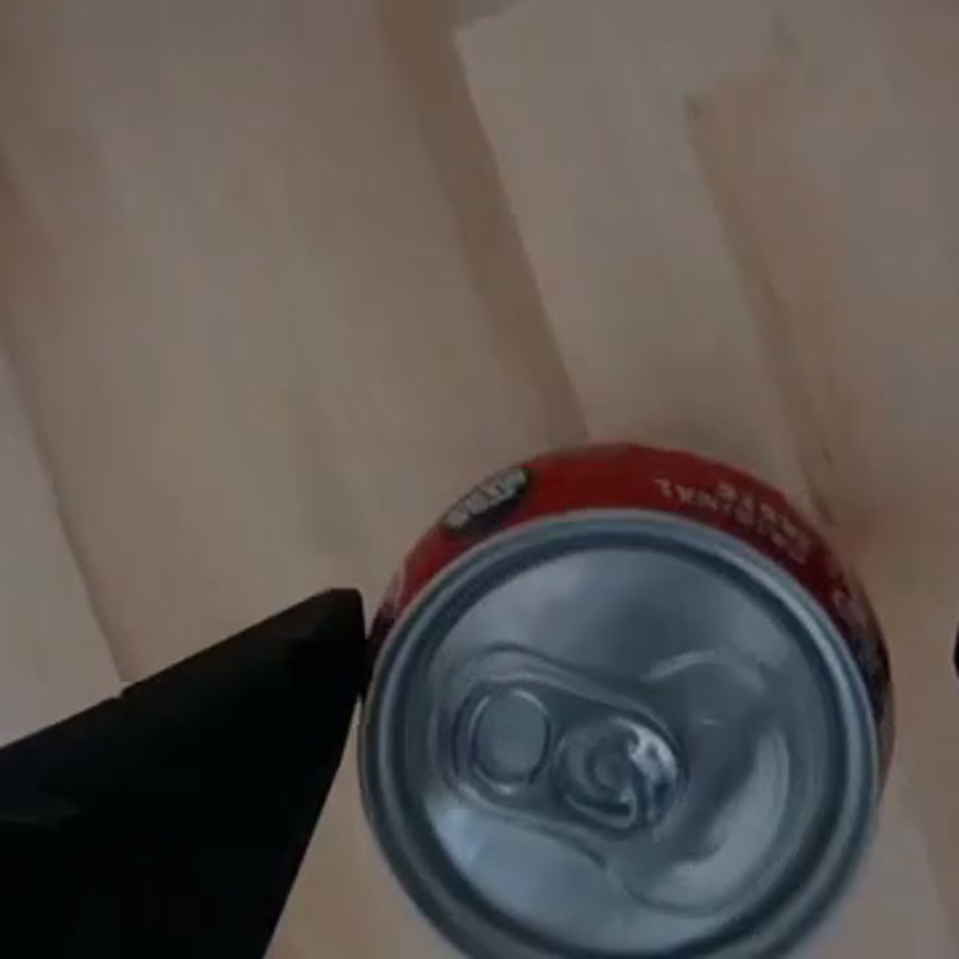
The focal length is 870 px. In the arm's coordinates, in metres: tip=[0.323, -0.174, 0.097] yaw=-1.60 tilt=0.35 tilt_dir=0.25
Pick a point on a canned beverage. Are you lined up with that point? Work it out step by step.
Canned beverage: at (630, 720)
Where the gripper would land: (671, 637)
Gap right in the picture ≈ -0.004 m
Gap up in the picture ≈ -0.005 m
Picture right, in the arm's axes = (cos(yaw), sin(yaw)) = (cos(-1.60), sin(-1.60)) = (-0.029, -1.000)
Picture up, in the arm's axes = (-sin(yaw), cos(yaw)) = (1.000, -0.029)
Move = gap right × picture right + gap up × picture up = -0.004 × (-0.029, -1.000) + (-0.005) × (1.000, -0.029) = (-0.005, 0.004) m
Goal = tip + move = (0.323, -0.174) + (-0.005, 0.004) = (0.318, -0.170) m
Length of the move = √((-0.005)² + 0.004²) = 0.006 m
Lined up (within 0.02 m)? 0.006 < 0.02, so yes
